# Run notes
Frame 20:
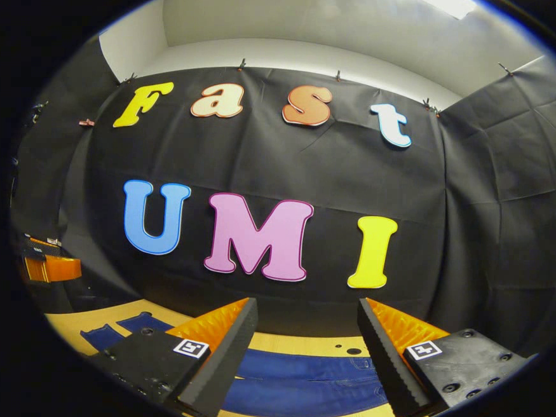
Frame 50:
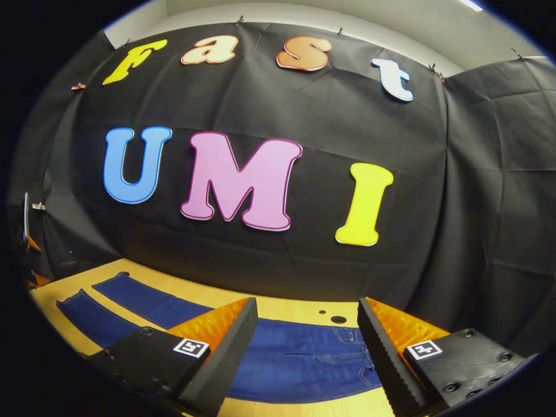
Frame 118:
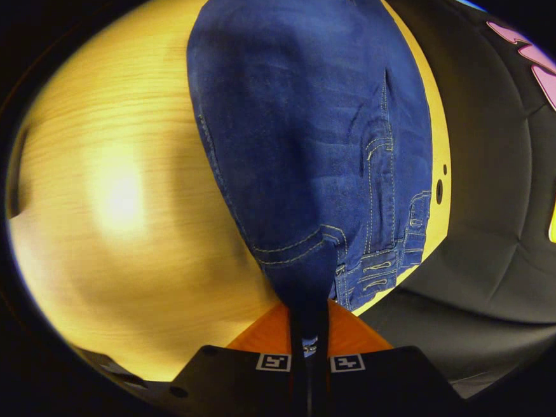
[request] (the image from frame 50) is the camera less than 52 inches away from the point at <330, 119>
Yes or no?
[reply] yes
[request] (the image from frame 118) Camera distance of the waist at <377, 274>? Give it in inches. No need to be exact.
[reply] 6 inches
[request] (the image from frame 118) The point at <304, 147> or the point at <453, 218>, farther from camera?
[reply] the point at <453, 218>
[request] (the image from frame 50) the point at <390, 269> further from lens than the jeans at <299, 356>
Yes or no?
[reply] yes
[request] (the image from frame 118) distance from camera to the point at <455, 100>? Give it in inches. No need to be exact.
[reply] 10 inches
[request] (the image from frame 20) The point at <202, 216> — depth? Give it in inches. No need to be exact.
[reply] 26 inches
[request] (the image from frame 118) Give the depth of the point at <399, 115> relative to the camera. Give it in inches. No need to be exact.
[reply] 6 inches
